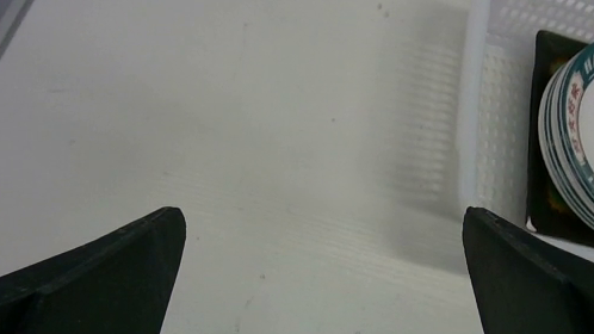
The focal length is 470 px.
### How far does the dark square plate near [549, 55] sit to either side of the jaws in centimeters? A rough figure will do.
21 cm to the right

### How much further along its pointing direction must the tool tip go to reach the level of the dark square plate near [549, 55] in centimeters? A rough figure will do.
28 cm

